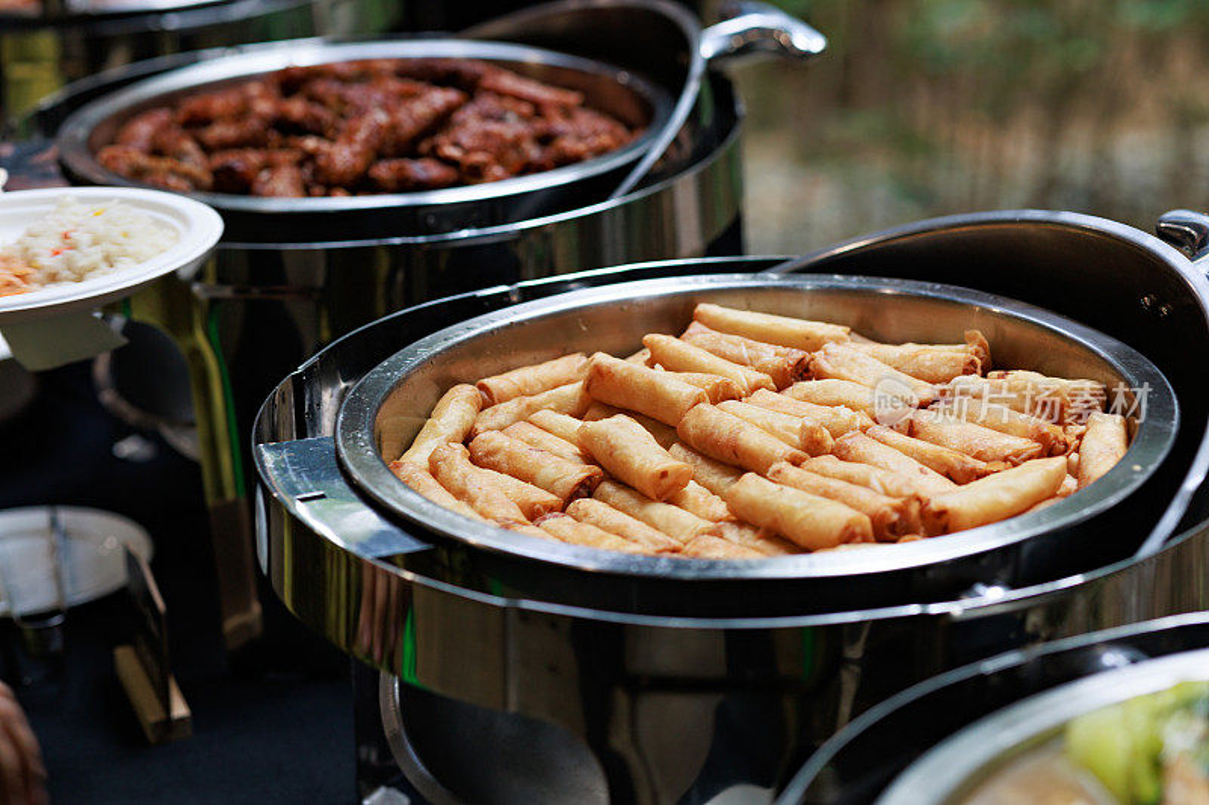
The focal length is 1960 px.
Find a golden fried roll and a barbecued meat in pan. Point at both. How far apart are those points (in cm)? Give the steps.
Golden fried roll: at (769, 326), depth ≈ 98.5 cm
Barbecued meat in pan: at (360, 132), depth ≈ 128.5 cm
Difference in the image plane ≈ 28.1 cm
Depth difference = 128.5 - 98.5 = 30.0 cm
Straight-line distance = √(difference in the image plane² + depth difference²) = √(28.1² + 30.0²) = 41.1 cm
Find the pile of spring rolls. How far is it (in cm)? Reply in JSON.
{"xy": [760, 443], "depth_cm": 87.2}
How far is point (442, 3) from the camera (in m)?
1.75
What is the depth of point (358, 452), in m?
0.85
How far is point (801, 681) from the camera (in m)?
0.76
